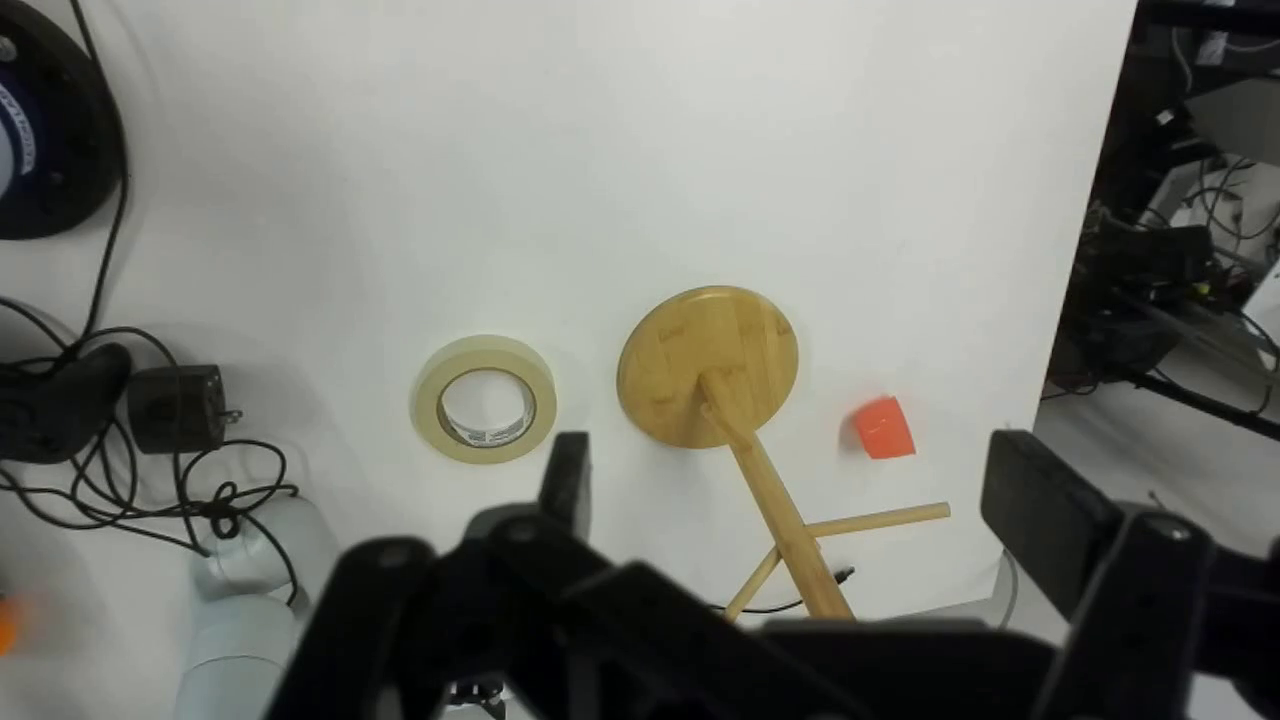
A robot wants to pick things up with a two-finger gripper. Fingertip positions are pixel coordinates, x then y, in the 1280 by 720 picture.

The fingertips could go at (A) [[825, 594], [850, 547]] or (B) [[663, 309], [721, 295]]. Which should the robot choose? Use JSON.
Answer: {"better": "A", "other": "too_narrow"}

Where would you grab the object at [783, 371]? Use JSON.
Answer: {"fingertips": [[734, 608], [865, 569]]}

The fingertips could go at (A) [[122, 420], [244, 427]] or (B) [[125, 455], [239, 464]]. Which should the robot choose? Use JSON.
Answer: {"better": "A", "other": "misses"}

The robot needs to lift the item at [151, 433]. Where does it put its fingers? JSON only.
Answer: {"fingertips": [[120, 373], [237, 433]]}

